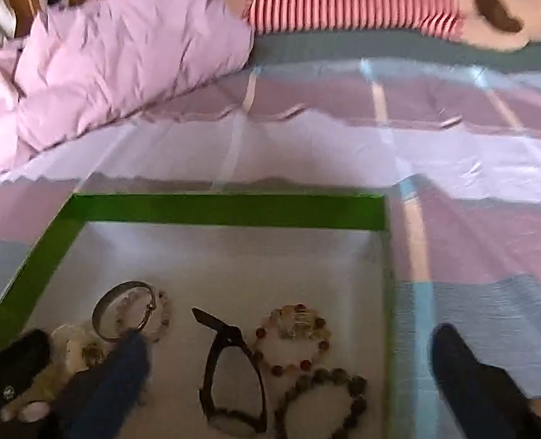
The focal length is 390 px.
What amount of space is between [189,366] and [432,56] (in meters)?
0.719

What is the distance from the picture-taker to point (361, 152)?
0.433 metres

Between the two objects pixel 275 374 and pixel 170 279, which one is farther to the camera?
pixel 170 279

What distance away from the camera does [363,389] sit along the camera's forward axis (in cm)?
23.1

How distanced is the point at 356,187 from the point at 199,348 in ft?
0.740

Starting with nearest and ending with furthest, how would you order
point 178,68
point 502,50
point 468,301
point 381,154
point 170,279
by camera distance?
1. point 468,301
2. point 170,279
3. point 381,154
4. point 178,68
5. point 502,50

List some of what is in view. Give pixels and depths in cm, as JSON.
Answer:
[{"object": "black strap", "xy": [232, 382], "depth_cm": 25.1}]

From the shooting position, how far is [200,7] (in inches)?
24.35

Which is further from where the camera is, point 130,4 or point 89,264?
point 130,4

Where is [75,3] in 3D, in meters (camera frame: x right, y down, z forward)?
(-0.549, -0.600, 0.854)

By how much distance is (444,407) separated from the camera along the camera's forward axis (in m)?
0.215

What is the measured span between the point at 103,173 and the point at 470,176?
17.89 inches

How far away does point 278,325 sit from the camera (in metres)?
0.282

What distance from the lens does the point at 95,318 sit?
11.89 inches

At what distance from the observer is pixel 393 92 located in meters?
0.554

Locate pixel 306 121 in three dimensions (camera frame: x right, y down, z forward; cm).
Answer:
(4.6, -13.1, 50.2)

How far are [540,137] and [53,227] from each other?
0.589 m

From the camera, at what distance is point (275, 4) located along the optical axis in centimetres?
84.1
